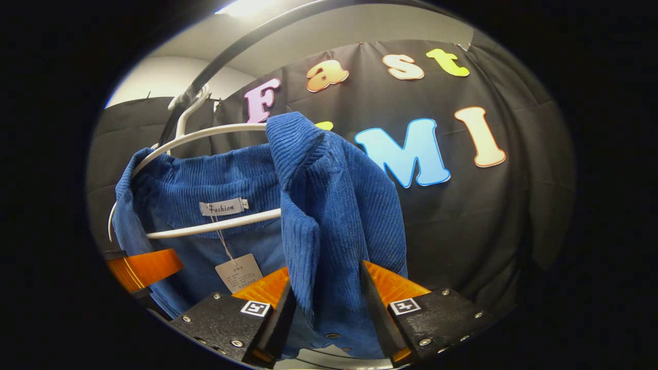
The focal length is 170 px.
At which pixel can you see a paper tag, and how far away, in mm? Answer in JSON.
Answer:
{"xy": [239, 272], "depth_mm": 129}

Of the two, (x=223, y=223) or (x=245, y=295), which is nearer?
(x=245, y=295)

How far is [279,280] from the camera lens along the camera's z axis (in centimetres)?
9.9

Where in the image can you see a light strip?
(244,7)

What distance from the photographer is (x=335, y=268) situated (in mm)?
112

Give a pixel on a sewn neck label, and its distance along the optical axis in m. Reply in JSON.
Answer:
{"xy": [223, 207], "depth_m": 0.128}

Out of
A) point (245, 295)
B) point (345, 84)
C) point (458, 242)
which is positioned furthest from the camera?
point (345, 84)

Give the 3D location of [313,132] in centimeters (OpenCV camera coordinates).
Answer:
(-1.0, -3.9, 9.6)

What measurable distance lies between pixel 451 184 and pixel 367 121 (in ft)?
1.49

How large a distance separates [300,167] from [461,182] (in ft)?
2.25

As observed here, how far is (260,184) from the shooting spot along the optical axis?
139 millimetres

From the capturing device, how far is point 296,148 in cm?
9.3

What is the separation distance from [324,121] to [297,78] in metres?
0.39

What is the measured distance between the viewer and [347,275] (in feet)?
0.36

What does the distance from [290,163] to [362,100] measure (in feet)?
2.31

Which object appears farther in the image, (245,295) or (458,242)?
(458,242)

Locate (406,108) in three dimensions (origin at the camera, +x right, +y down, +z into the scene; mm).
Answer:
(326, -390, 568)

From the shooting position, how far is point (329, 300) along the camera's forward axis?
0.11 metres

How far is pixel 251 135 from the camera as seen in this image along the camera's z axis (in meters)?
0.82

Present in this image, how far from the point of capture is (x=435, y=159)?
0.55 meters
